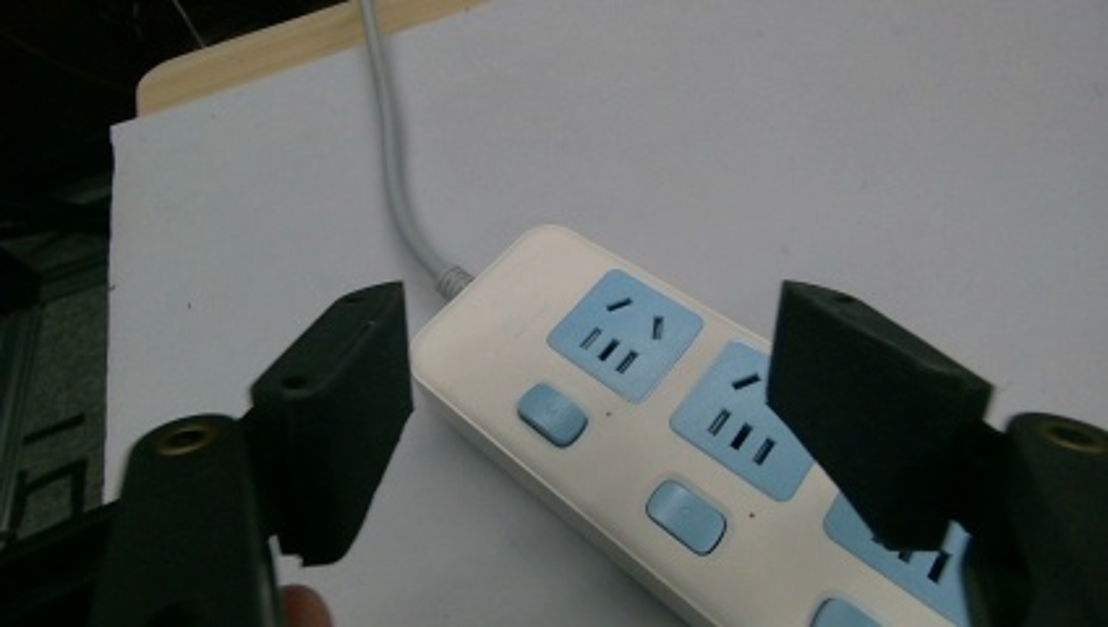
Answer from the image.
**Question:** If the items were numbered upward starting from the bottom of the picture, which of the power strip or the blue switch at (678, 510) gets the smaller number?
**Answer:** The blue switch.

**Question:** Suppose you tipped the photo onto its side so its top edge faced right. Which of the blue switch or the power strip would sit nearer the left edge?
**Answer:** The blue switch.

